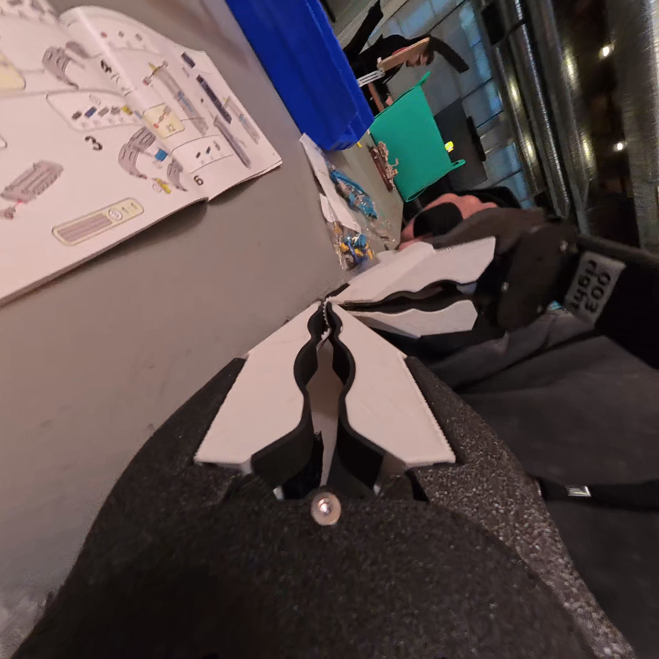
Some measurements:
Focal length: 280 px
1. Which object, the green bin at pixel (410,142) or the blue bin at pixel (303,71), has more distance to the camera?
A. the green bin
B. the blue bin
A
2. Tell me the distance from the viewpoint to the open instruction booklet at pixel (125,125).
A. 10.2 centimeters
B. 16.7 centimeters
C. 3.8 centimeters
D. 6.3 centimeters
B
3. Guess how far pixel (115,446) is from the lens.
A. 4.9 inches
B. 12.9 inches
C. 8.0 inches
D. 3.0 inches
A
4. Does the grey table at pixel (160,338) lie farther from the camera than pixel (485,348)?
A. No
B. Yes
A
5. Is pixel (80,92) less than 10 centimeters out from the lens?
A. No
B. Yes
A
